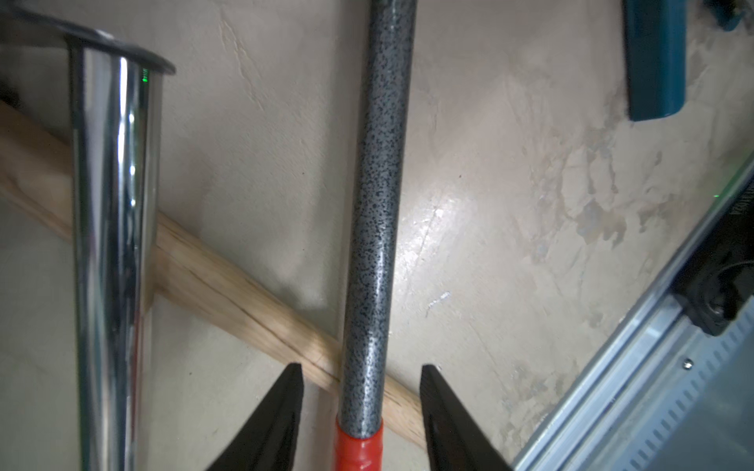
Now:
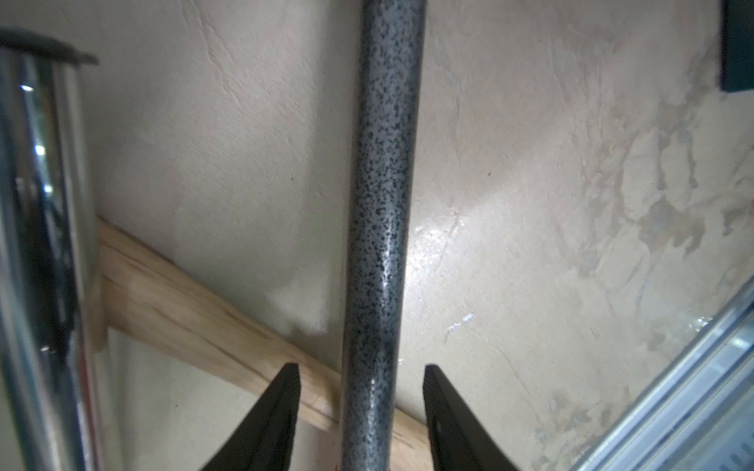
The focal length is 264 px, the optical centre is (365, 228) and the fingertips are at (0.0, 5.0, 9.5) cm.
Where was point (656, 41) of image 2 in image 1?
[580, 80]
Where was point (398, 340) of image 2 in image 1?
[389, 317]
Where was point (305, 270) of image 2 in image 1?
[310, 251]
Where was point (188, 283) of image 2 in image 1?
[215, 255]
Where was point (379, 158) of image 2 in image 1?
[378, 154]
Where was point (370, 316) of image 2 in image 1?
[367, 300]
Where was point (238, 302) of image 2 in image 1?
[253, 276]
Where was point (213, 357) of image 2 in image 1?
[236, 316]
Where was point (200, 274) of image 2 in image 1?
[222, 250]
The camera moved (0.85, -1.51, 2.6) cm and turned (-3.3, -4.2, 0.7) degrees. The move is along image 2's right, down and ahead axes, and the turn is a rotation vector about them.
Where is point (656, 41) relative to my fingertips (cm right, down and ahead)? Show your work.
Same point in image 1: (580, 80)
Lens distortion: small
Without the rotation = (580, 80) rotated by (3.3, 4.2, -0.7) degrees = (621, 45)
Parallax in x = 621 - 656 = -35 px
Pixels from centre = 621 - 365 = 256 px
Depth = (focal length × move right - pixels from centre × move ahead) / parallax = (264 × 0.85 - 256 × 2.6) / (-35) = (224.4 - 665.6) / (-35) = -441.2 / (-35) = 12.6 cm
Right of the camera ≈ 14.0 cm
Down from the camera ≈ -8.4 cm
From the fingertips = (right, down, depth) - fingertips = (14.0, -8.4, 12.6) - (0.0, 5.0, 9.5) = (14.0, -13.4, 3.1) cm
Between the fingers? no
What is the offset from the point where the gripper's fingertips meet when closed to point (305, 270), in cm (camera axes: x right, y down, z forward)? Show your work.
Same point in image 1: (310, 251)
Lens distortion: small
Without the rotation = (310, 251) rotated by (3.3, 4.2, -0.7) degrees = (330, 236)
Parallax in y = 236 - 270 = -34 px
Pixels from centre = 236 - 228 = 8 px
Depth = (focal length × move down - pixels from centre × move ahead) / parallax = (264 × (-1.51) - 8 × 2.6) / (-34) = (-398.64 - 20.8) / (-34) = -419.44 / (-34) = 12.3 cm
Right of the camera ≈ -2.8 cm
Down from the camera ≈ 1.8 cm
From the fingertips = (right, down, depth) - fingertips = (-2.8, 1.8, 12.3) - (0.0, 5.0, 9.5) = (-2.8, -3.2, 2.8) cm
Between the fingers? no
